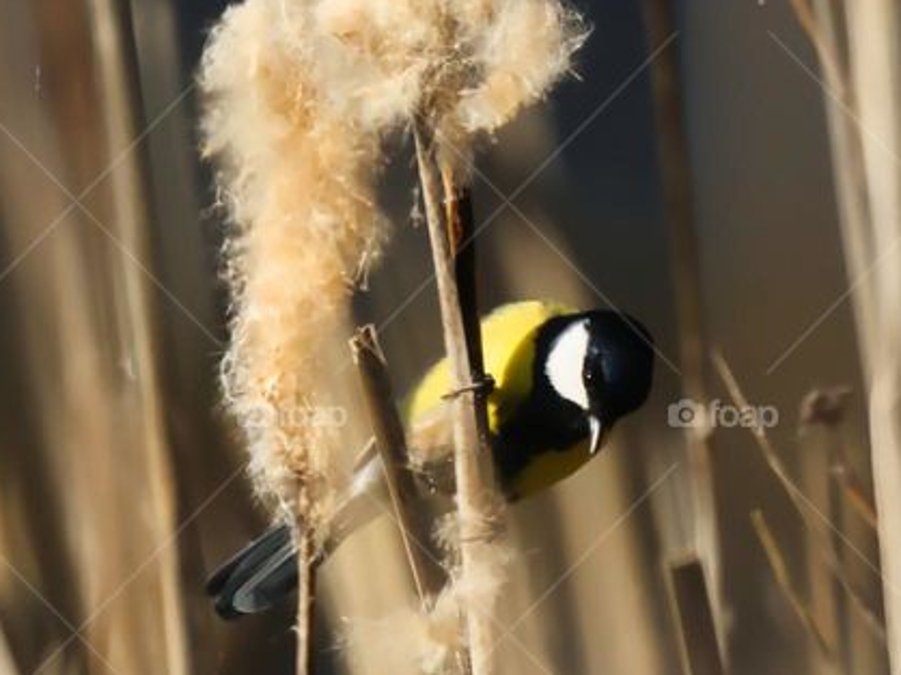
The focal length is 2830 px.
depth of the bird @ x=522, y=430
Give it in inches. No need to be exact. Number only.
27
